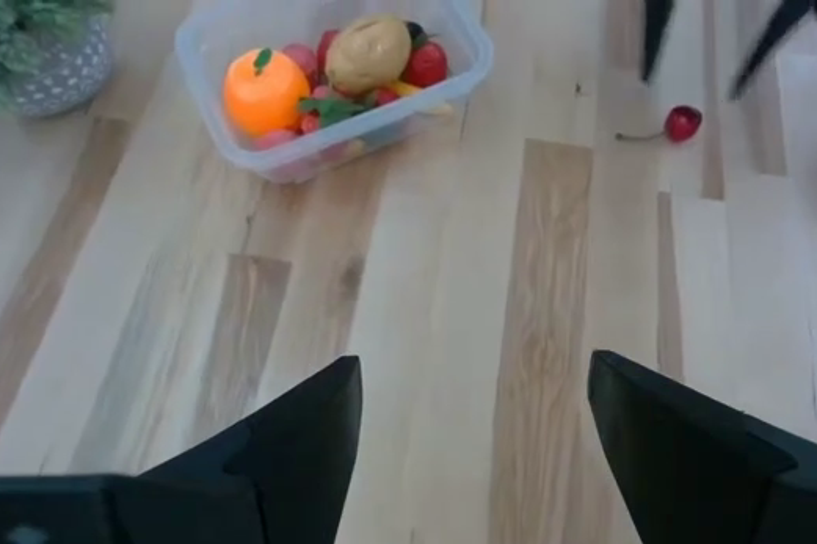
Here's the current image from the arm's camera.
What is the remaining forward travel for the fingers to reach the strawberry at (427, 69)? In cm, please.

26.7 cm along the approach axis.

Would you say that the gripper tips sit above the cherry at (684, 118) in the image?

No.

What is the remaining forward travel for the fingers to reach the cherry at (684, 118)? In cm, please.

25.4 cm along the approach axis.

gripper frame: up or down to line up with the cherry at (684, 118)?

To aim directly at the cherry at (684, 118), the end effector must shift, in its own frame, up.

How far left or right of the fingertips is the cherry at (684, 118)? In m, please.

0.158 m to the right, roughly.

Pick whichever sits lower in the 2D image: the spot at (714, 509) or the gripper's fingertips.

In the 2D image, the spot at (714, 509) appears lower than the gripper's fingertips.

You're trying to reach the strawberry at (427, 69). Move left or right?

Left, judging by the image.

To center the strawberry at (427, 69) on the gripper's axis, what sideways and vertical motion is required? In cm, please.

Move the gripper 1.1 cm to the left and 7.7 cm up.

